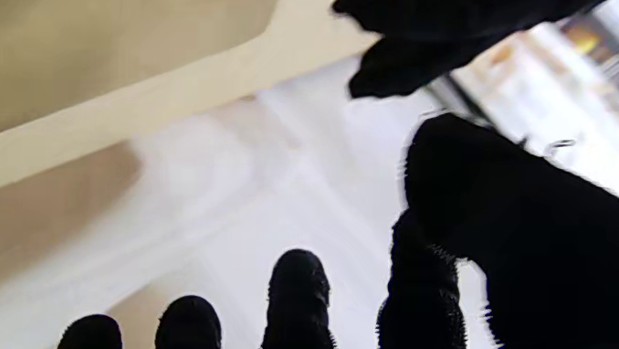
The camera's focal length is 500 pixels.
Is it the case that pixel column 122, row 239 lies farther from the camera than pixel column 137, row 135? -> no
Is it the case that pixel column 267, row 107 lies farther from the camera than pixel column 141, row 204? -> yes
Is it the case that pixel column 359, row 291 lies farther from the camera than pixel column 454, row 9? -> yes
Checking: how far is pixel column 231, row 67 from my camera right now? -> 57.2 cm
